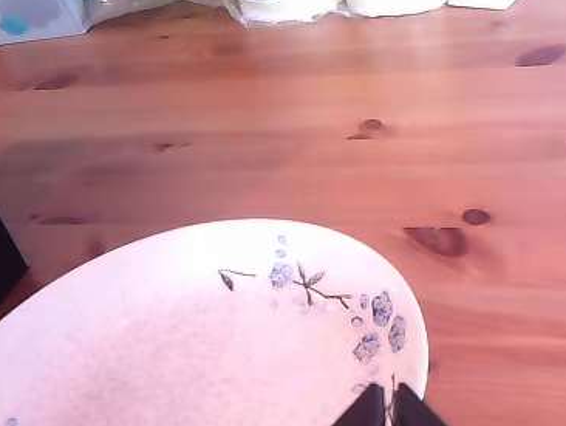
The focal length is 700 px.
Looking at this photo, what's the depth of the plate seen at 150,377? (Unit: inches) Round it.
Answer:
12 inches.
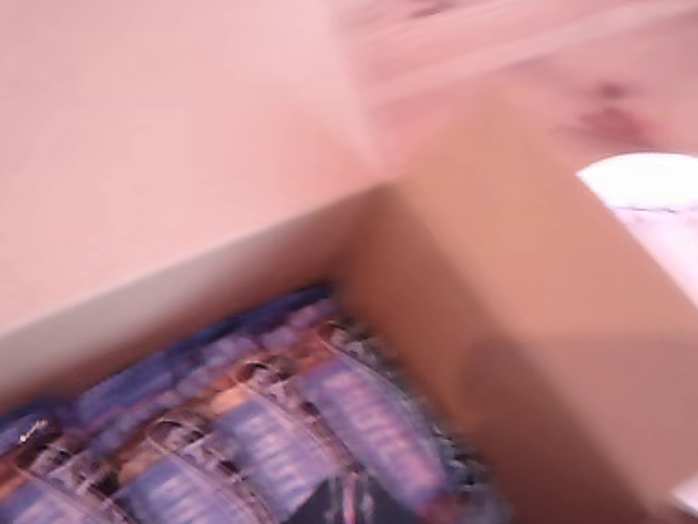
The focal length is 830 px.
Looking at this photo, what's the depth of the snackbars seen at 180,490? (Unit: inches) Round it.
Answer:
11 inches.
